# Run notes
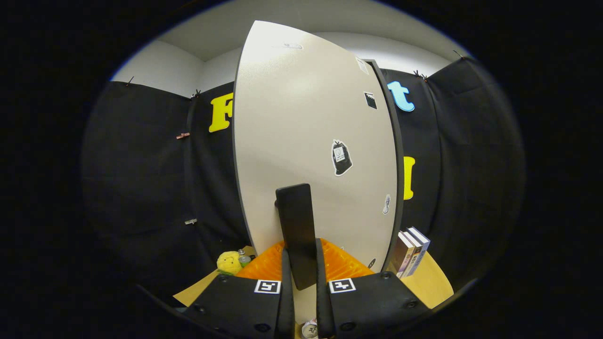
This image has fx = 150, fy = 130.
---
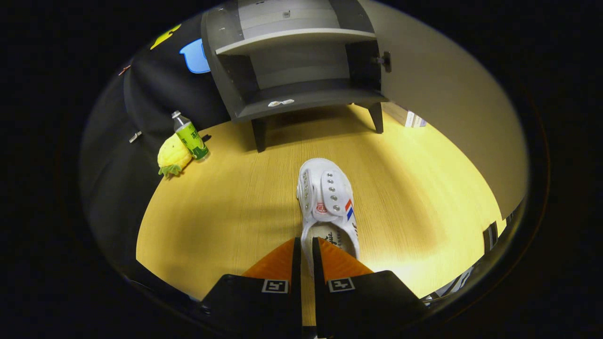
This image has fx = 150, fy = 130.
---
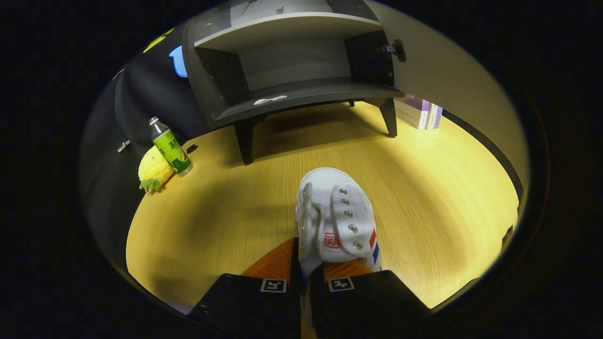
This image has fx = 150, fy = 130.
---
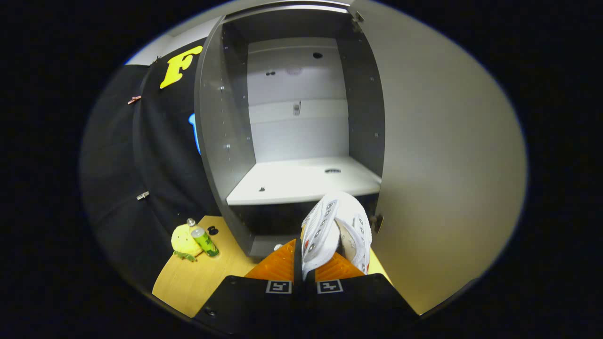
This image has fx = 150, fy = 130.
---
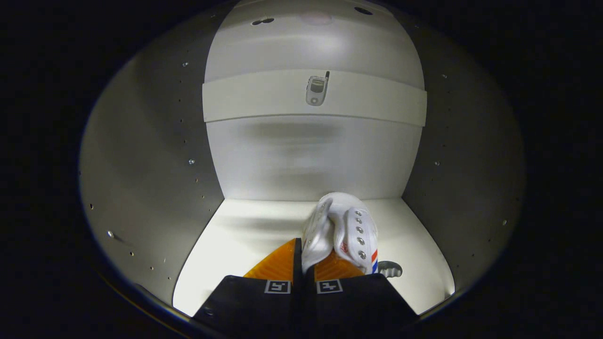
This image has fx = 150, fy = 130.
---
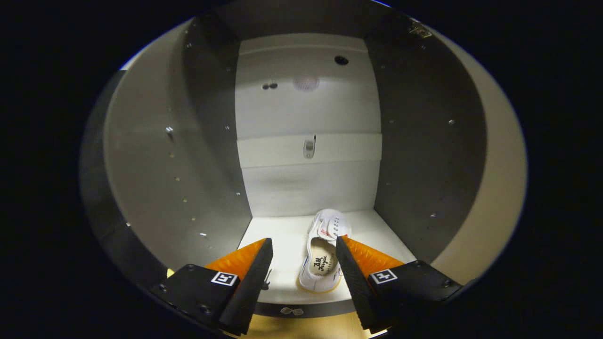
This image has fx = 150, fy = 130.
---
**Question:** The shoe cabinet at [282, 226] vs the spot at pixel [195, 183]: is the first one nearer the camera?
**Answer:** nope

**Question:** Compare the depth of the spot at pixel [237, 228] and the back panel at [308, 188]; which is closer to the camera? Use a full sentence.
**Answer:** When the spot at pixel [237, 228] and the back panel at [308, 188] are compared by distance to the camera, the closer is the spot at pixel [237, 228].

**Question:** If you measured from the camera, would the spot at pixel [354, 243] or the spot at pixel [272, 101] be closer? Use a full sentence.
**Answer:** Comparing the spot at pixel [354, 243] with the spot at pixel [272, 101], the nearer to the camera is the spot at pixel [354, 243].

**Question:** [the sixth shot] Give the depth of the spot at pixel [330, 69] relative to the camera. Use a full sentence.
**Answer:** The distance between the lens and the spot at pixel [330, 69] is 280 mm.

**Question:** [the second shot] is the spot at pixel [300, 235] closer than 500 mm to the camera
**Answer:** yep

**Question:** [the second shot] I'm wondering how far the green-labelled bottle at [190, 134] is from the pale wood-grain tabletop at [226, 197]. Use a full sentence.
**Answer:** The pale wood-grain tabletop at [226, 197] and the green-labelled bottle at [190, 134] are 240 mm apart.

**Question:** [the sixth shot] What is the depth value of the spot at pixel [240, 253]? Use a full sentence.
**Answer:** The spot at pixel [240, 253] lies at roughly 107 mm from the camera.

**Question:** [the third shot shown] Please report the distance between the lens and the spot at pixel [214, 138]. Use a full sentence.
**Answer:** Along the camera's viewing axis, the spot at pixel [214, 138] is 444 mm out.

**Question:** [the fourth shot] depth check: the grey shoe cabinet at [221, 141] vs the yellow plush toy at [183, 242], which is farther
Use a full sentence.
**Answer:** Of the grey shoe cabinet at [221, 141] and the yellow plush toy at [183, 242], the camera is farther from the yellow plush toy.

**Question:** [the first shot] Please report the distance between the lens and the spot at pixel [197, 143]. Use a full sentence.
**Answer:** The z-distance from the camera to the spot at pixel [197, 143] is 825 mm.

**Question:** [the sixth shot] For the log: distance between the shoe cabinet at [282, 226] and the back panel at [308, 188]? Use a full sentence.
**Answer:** Between the shoe cabinet at [282, 226] and the back panel at [308, 188], the distance is 124 mm.

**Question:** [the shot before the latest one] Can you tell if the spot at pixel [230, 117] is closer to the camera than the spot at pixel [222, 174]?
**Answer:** yep

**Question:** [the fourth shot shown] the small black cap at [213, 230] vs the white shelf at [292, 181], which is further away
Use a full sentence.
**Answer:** Of the small black cap at [213, 230] and the white shelf at [292, 181], the one sitting further away is the small black cap.

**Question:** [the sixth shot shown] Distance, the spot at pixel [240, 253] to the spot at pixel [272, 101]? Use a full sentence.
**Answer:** Measured in 3D, the distance from the spot at pixel [240, 253] to the spot at pixel [272, 101] is 330 mm.

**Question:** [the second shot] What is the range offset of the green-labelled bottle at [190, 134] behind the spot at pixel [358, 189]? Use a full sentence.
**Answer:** The difference in camera distance, the green-labelled bottle at [190, 134] minus the spot at pixel [358, 189], is 57 mm.

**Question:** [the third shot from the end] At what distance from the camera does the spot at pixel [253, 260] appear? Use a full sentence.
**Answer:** From where the picture was taken, the spot at pixel [253, 260] is about 422 mm away.

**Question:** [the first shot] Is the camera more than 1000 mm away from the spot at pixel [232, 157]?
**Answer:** nope

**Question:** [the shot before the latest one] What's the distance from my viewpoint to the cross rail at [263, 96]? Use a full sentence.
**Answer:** Measured from the camera, the cross rail at [263, 96] is 172 mm away.

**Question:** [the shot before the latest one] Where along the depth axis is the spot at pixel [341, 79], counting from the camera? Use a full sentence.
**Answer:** The camera sees the spot at pixel [341, 79] at a depth of 160 mm.

